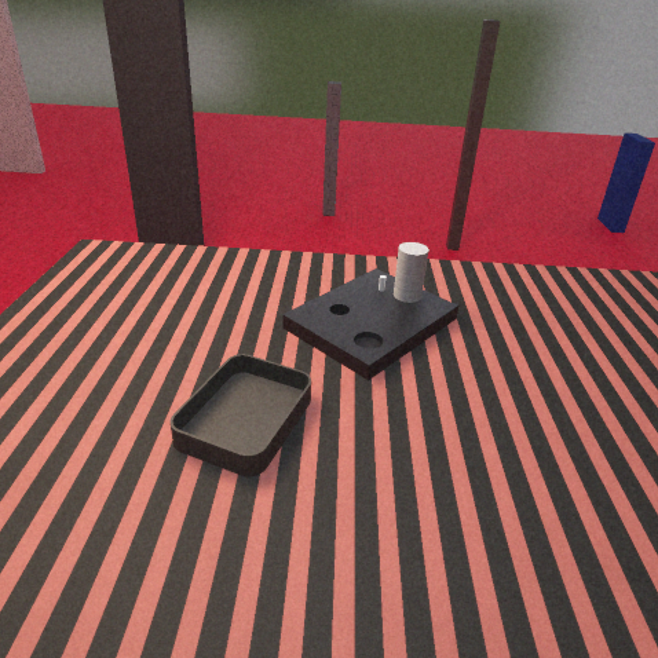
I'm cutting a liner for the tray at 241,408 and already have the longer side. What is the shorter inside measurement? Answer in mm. 74 mm.
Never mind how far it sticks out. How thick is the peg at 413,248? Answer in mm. 31 mm.
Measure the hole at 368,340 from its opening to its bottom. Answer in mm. 6 mm.
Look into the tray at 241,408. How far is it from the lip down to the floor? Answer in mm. 19 mm.
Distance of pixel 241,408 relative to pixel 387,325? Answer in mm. 166 mm.
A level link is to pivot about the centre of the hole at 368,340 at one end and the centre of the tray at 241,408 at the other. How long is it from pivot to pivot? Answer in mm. 136 mm.
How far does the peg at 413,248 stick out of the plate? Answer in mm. 56 mm.
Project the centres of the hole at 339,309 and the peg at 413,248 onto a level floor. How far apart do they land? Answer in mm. 81 mm.
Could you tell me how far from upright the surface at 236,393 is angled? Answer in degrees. 90°.
